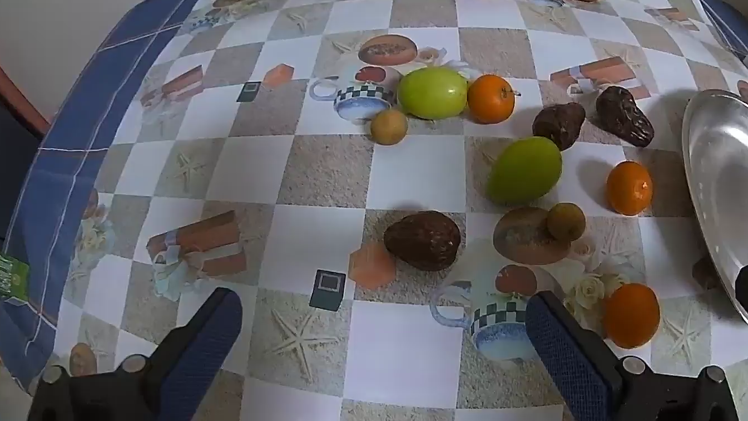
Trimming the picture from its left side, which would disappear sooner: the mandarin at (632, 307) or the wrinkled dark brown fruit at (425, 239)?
the wrinkled dark brown fruit
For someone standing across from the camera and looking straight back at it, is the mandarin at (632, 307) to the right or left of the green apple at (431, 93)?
left
